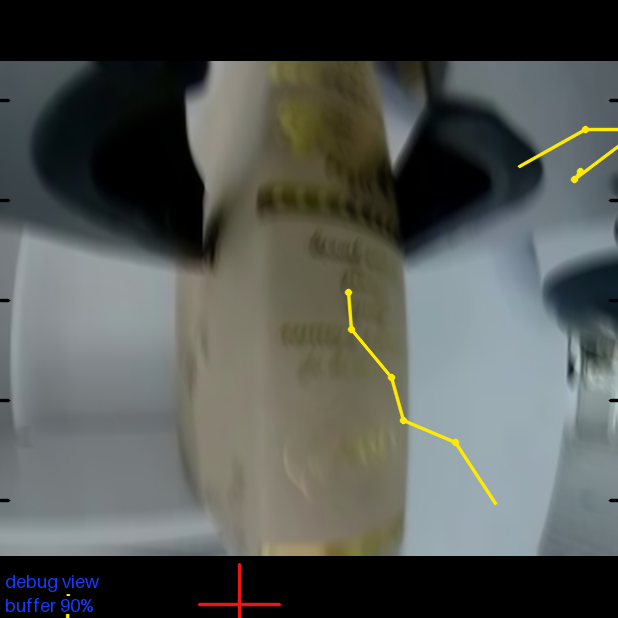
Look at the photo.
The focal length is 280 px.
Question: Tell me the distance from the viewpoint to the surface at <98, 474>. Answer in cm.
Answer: 12cm

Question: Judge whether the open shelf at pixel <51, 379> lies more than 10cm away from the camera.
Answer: Yes

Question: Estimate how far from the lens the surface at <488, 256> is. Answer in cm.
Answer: 66cm

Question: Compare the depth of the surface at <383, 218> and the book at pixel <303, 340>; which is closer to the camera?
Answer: The book at pixel <303, 340>

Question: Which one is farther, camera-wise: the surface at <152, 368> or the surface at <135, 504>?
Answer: The surface at <152, 368>

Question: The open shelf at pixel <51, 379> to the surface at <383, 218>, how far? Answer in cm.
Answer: 34cm

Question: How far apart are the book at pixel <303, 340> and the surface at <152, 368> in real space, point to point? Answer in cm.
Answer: 29cm

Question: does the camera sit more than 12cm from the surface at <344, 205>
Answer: No

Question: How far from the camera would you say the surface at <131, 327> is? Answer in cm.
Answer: 28cm

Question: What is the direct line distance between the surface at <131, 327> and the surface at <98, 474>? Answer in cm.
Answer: 19cm

